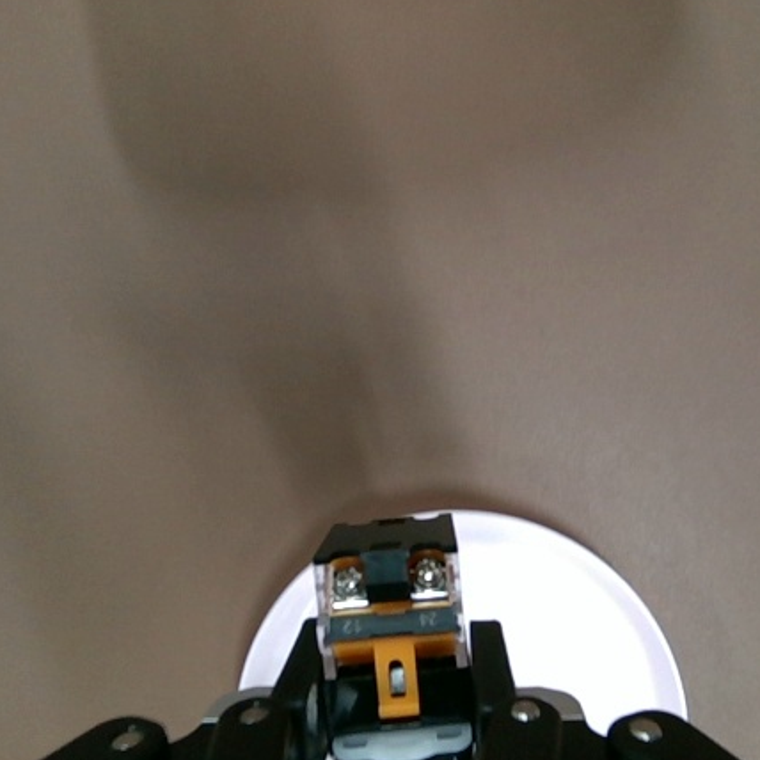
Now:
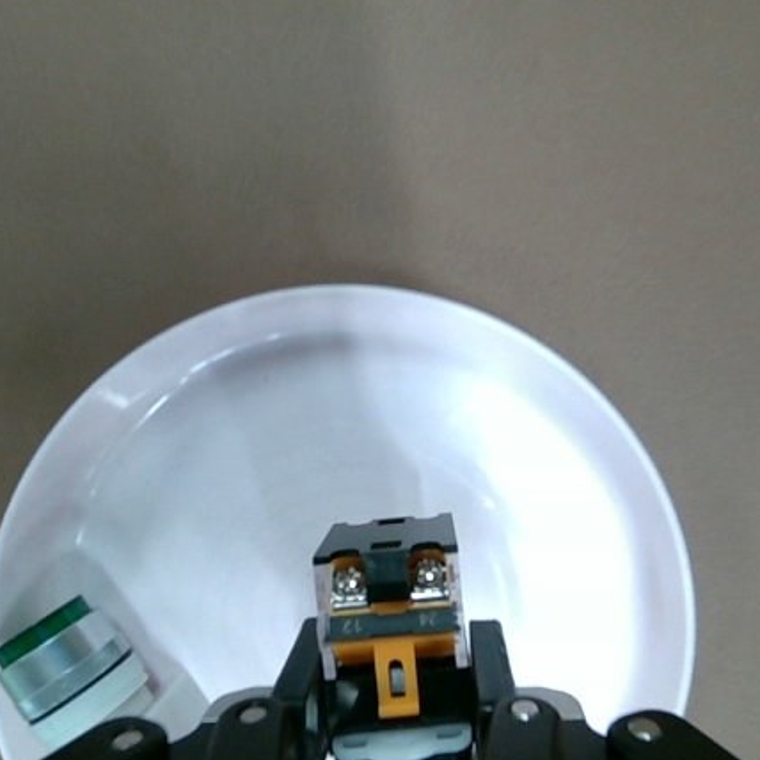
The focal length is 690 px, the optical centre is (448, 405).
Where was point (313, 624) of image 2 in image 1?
on the gripper
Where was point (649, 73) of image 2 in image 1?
[621, 345]
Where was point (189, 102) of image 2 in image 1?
[324, 406]
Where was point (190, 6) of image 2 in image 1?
[319, 345]
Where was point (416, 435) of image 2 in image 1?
[492, 608]
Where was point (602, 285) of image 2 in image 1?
[605, 490]
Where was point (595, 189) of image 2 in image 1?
[593, 427]
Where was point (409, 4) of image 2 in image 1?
[456, 324]
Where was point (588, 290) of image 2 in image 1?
[596, 495]
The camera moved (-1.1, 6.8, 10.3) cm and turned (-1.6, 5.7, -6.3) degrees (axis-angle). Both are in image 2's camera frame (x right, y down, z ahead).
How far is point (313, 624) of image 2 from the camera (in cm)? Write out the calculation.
Match in image 1: it moves with the camera, so can't triangulate
Estimated depth ~ 15.6 cm
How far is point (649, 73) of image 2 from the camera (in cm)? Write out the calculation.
Match in image 1: (621, 345)
Lens distortion: small
With the camera's turn undone = (621, 345) rotated by (1.6, -5.7, 6.3) degrees = (556, 342)
Disparity in y = 342 - 73 = 269 px
Pixels from centre = 342 - 405 = -63 px
Depth = (focal length * move down - pixels from centre * move ahead) / disparity = (690 * 6.8 - (-63) * 10.3) / 269 = (4692 - (-648.9)) / 269 = 5340.9 / 269 = 19.9 cm
